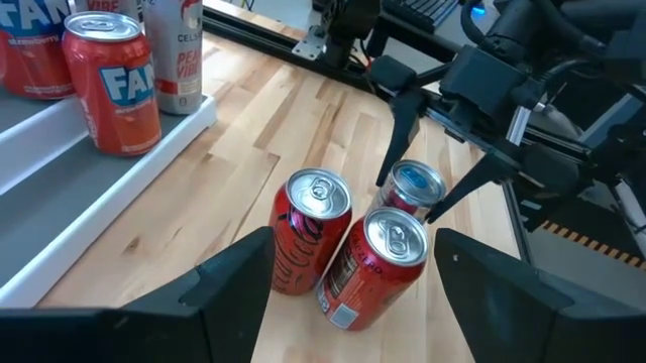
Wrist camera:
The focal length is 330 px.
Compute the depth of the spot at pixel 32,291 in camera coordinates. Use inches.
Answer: 9.7 in
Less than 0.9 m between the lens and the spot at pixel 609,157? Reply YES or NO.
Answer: YES
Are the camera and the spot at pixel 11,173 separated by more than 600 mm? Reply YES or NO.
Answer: NO
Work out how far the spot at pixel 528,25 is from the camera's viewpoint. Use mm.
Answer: 256 mm
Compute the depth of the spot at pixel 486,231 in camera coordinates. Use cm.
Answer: 46.9 cm
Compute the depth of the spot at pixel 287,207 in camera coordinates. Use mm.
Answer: 248 mm
